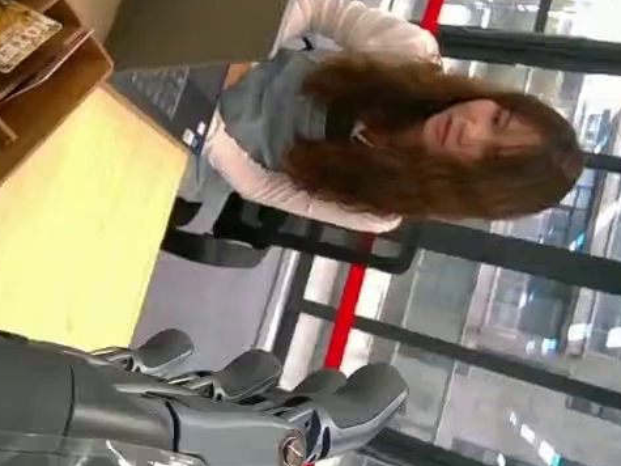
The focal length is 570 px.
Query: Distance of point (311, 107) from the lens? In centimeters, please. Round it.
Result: 101cm from the camera.
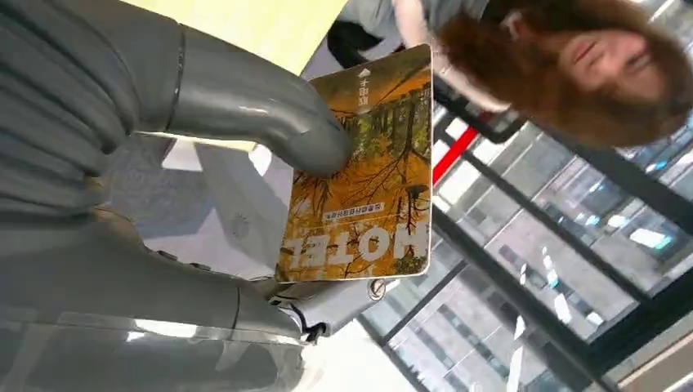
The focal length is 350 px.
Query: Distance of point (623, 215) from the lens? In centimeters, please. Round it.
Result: 271cm from the camera.
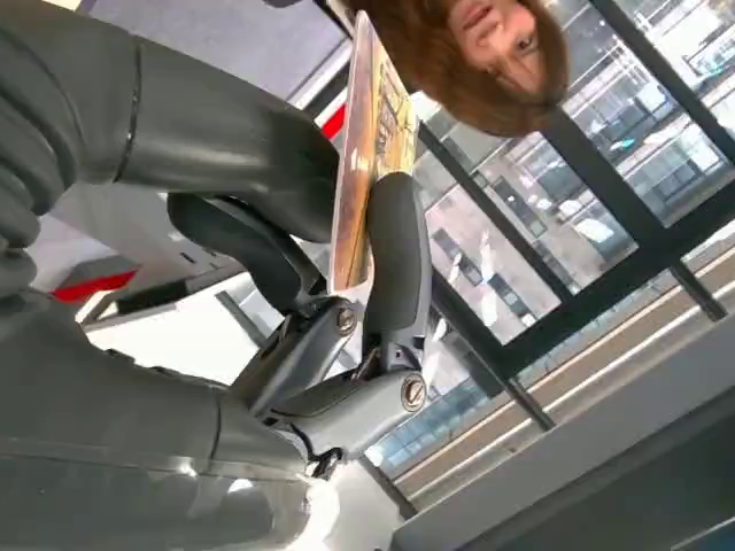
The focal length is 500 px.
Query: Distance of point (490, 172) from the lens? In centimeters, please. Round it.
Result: 331cm from the camera.
